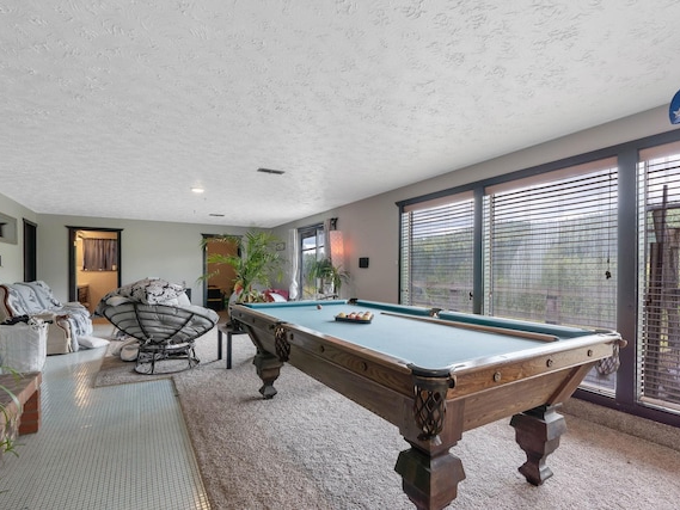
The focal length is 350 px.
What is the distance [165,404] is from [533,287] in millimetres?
3278

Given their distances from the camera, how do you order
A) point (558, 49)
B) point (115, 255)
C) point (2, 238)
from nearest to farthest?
point (558, 49) → point (2, 238) → point (115, 255)

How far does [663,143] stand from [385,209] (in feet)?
10.3

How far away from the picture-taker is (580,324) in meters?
2.77

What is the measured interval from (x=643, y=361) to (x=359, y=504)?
7.20 feet

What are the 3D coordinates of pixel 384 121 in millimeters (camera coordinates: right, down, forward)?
(332, -995, 2626)

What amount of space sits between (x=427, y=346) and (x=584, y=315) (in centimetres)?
183

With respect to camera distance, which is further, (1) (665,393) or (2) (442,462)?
(1) (665,393)

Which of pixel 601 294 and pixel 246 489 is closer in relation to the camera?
pixel 246 489

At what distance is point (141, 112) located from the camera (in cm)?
249

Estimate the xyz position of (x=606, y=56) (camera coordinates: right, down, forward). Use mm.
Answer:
(1359, -1011, 1767)

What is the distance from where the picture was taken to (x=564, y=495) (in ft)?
5.70

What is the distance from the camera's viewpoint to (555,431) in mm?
1777

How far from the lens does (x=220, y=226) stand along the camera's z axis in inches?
352

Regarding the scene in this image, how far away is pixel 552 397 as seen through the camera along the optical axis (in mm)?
1725

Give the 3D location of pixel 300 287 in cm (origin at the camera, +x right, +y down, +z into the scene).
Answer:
(-86, 71, 788)

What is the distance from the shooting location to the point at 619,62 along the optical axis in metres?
1.82

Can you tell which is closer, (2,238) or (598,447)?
(598,447)

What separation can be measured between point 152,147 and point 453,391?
3.21 meters

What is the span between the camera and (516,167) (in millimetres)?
3262

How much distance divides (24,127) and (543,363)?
148 inches

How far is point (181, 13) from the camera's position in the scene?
1497 mm

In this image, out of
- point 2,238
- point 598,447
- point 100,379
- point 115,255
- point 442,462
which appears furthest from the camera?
point 115,255
